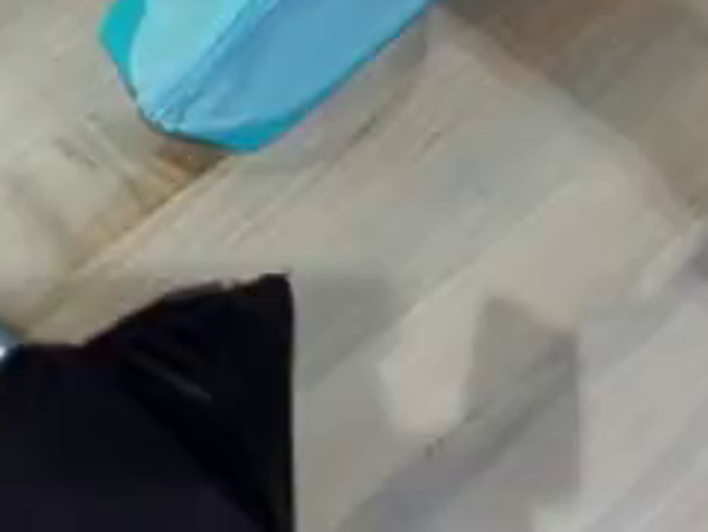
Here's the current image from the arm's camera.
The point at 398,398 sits 0.420 m from the camera.
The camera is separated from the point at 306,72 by 0.383 m.
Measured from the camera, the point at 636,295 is 0.443 m away.
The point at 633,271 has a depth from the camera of 0.443 m.
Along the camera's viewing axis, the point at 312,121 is 0.424 m out.
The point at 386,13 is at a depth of 0.389 m.
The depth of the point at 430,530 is 0.417 m.
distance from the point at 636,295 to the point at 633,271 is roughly 0.010 m
